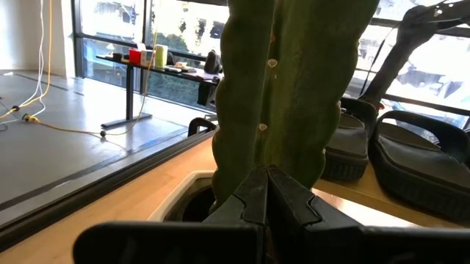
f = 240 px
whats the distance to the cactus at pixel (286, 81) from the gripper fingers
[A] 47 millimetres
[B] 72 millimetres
[A]
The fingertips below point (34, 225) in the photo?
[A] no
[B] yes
[A]
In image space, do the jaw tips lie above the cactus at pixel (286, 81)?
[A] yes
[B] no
[B]
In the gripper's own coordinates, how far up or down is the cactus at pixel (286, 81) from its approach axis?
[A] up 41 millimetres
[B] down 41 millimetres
[A]
